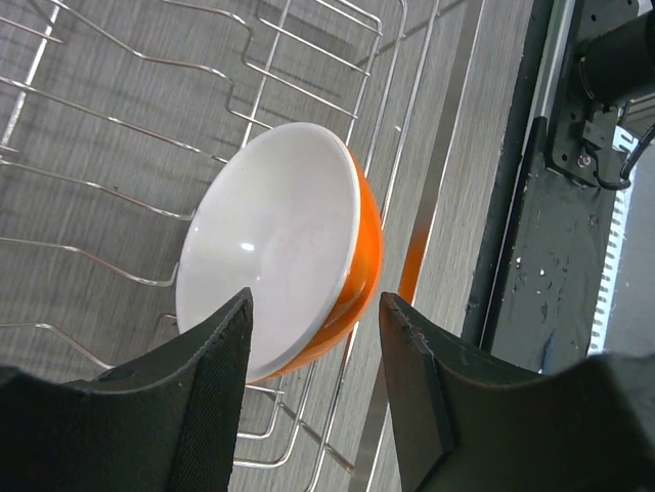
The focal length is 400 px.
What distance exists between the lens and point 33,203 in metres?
0.217

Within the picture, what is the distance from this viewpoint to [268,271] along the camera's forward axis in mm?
202

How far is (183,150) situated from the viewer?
24.6cm

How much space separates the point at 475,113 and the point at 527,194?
3.32 inches

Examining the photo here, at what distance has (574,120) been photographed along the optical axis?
1.166 ft

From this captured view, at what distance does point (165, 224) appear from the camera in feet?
0.791

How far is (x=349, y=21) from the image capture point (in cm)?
28.9

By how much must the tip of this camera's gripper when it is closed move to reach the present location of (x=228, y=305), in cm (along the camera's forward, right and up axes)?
(-2.5, -2.8, 0.0)

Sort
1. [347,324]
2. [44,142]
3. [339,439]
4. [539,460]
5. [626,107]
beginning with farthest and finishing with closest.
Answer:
1. [626,107]
2. [339,439]
3. [44,142]
4. [347,324]
5. [539,460]

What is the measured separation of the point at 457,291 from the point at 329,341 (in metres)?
0.192

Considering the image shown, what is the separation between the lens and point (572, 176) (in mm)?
358

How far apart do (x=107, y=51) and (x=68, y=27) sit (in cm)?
2.3

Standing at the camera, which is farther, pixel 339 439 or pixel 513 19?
pixel 513 19

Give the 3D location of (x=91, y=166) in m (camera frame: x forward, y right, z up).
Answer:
(0.228, -0.136, 0.047)

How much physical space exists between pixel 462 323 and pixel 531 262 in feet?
0.288

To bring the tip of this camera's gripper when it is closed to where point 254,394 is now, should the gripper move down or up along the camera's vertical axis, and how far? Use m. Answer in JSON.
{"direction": "down", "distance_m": 0.075}

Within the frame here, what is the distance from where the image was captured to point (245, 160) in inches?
8.05

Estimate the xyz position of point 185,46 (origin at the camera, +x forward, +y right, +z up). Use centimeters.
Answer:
(24.8, -8.9, 12.5)

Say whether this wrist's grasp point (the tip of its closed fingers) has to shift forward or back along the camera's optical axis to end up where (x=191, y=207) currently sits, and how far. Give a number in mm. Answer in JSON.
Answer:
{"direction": "forward", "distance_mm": 97}

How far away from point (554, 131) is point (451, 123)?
0.104 metres

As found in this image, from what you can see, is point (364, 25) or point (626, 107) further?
point (626, 107)

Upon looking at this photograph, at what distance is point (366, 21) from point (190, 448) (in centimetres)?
30.7

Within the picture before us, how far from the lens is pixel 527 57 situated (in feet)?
1.220

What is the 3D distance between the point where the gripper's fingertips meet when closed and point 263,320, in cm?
5.1

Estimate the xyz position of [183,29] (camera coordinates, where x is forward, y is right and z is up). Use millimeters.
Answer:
(248, -90, 136)

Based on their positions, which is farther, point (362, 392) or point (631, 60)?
point (631, 60)

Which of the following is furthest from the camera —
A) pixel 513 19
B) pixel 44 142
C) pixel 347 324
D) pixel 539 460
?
pixel 513 19
